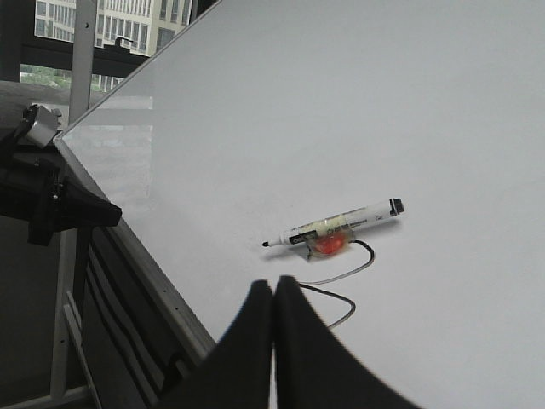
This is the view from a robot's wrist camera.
The surface at (176, 320) and the surface at (486, 267): which one is nearer to the camera?
=> surface at (486, 267)
What's the distance to the surface at (458, 333) from the camera position? Answer in centimeters.
=> 30.1
Please identify which of the surface at (141, 270) and the surface at (285, 239) is nearest the camera.
=> surface at (285, 239)
Please estimate how far the surface at (350, 163) lies from the surface at (176, 320). Answer in centimeters.
=> 24.5
Order the surface at (350, 163) and the surface at (310, 14) by distance to the camera: which is closest?
=> surface at (350, 163)
Checking: how far is the surface at (141, 270) from the surface at (285, 239)? Answer in centimeters.
=> 20.0
Calculate the distance from the surface at (486, 267) to the surface at (310, 14). Answer in centimeters.
=> 53.9
